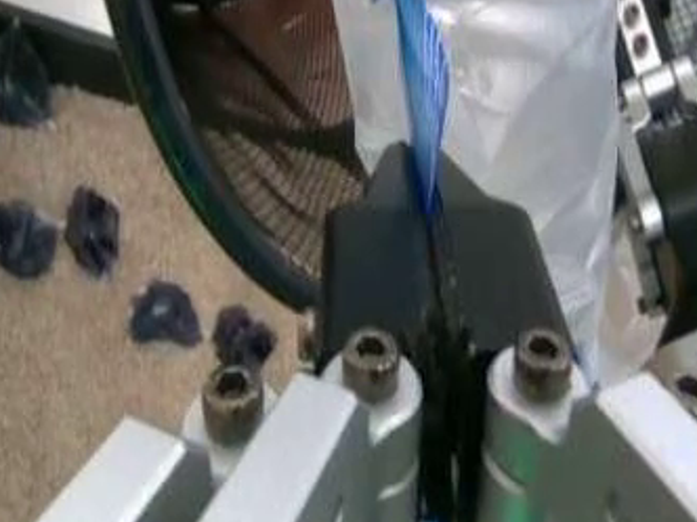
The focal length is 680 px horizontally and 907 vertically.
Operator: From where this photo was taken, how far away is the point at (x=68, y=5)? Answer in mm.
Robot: 526 mm
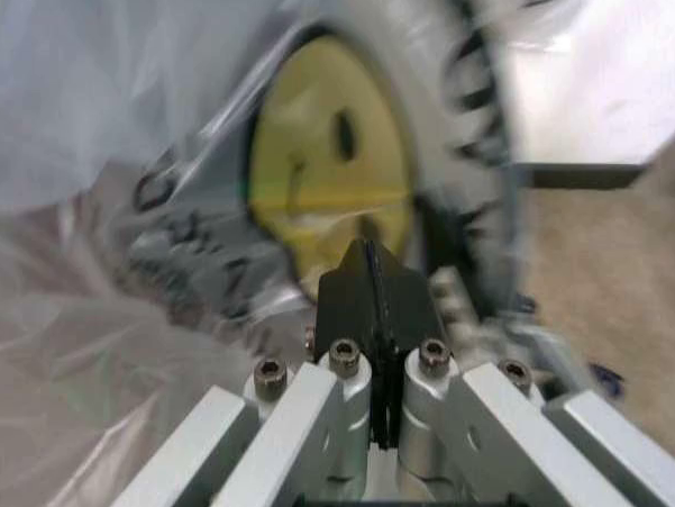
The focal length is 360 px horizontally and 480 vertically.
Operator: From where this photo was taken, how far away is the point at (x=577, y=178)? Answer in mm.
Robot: 685 mm
